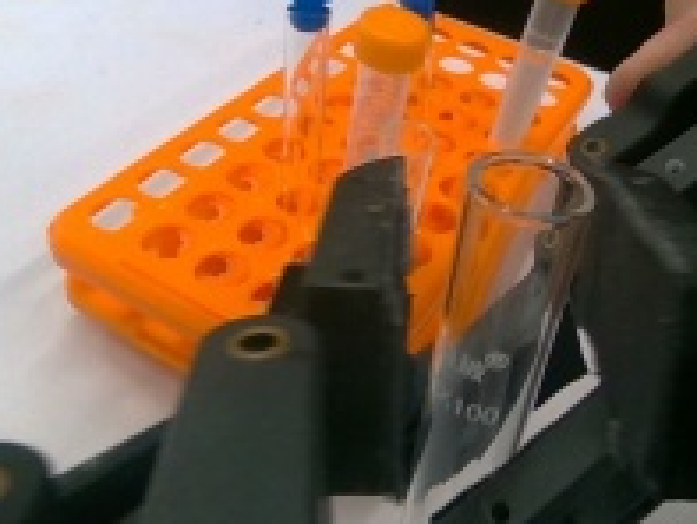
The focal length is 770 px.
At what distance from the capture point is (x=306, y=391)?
6.9cm

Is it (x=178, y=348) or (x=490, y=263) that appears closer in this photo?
(x=490, y=263)

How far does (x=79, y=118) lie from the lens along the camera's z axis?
0.390 metres

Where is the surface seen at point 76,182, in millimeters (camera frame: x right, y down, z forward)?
(-121, -36, 354)

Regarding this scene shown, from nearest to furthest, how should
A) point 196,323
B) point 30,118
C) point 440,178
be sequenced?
point 196,323 → point 440,178 → point 30,118

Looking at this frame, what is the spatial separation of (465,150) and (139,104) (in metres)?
0.182

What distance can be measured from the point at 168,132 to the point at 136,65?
67 mm

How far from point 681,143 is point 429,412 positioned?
7.2 cm

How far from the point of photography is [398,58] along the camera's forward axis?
213 mm

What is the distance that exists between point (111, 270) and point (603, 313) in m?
0.193

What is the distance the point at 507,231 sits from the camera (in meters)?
0.077

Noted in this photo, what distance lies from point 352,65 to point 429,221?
108 millimetres

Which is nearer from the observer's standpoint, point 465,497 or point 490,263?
point 490,263

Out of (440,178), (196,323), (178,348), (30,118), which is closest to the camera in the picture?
(196,323)

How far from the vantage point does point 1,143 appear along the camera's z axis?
369 millimetres

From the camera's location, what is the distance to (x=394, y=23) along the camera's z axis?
8.45 inches

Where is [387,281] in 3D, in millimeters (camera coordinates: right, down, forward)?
(4, 2, 83)

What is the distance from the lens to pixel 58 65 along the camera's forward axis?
1.385ft

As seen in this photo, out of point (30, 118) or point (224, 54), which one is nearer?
point (30, 118)

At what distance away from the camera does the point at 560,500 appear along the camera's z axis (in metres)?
0.104

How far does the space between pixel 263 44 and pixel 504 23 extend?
781mm

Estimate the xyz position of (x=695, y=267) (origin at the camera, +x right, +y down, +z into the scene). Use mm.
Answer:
(35, 1, 74)

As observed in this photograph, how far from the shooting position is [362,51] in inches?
8.53
